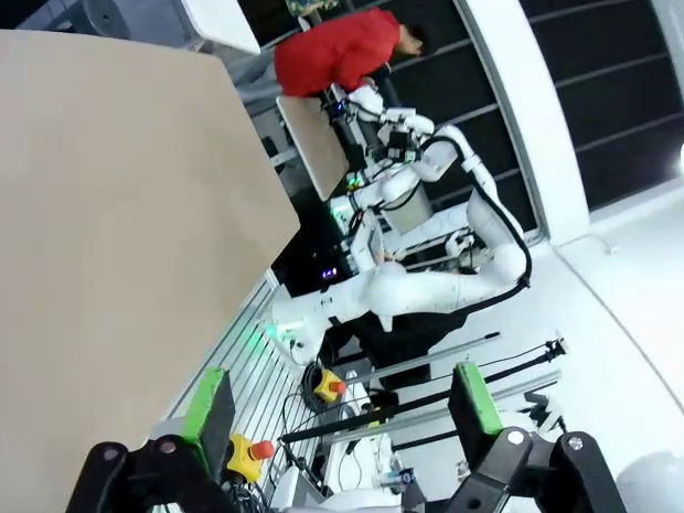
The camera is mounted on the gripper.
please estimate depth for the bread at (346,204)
not in the image
